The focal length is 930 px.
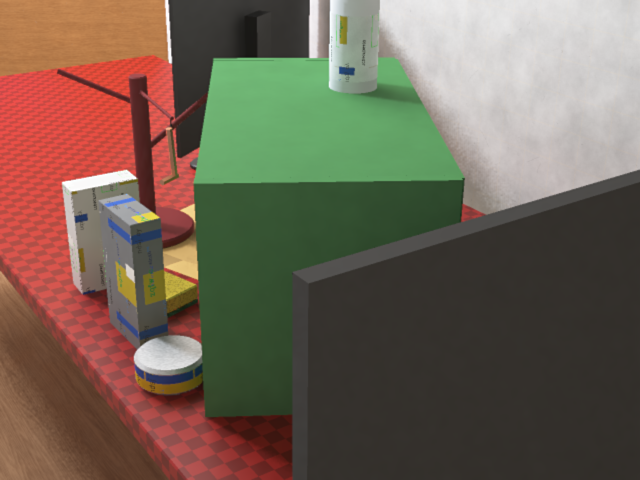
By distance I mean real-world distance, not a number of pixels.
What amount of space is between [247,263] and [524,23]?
0.74 metres

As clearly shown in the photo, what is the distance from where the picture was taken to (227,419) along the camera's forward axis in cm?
103.9

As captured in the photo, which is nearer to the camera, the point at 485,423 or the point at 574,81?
the point at 485,423

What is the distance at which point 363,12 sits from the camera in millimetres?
1178

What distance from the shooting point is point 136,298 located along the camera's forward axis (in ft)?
3.71

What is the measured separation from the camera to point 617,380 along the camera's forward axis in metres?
0.90

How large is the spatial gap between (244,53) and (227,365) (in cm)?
83.4

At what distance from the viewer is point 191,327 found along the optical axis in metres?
1.22

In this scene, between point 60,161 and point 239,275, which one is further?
point 60,161

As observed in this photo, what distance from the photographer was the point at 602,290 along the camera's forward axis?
82.7 cm

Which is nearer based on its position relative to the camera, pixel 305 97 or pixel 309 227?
pixel 309 227

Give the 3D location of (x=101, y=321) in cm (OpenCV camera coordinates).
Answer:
(-29.0, 10.8, 123.3)

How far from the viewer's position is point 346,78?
1.21 m

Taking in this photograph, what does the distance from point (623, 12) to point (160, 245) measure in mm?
726

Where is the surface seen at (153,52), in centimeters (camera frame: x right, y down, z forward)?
(-66.7, -75.1, 372.2)

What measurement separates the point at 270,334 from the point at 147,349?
18.5 cm

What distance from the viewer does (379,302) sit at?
2.194ft
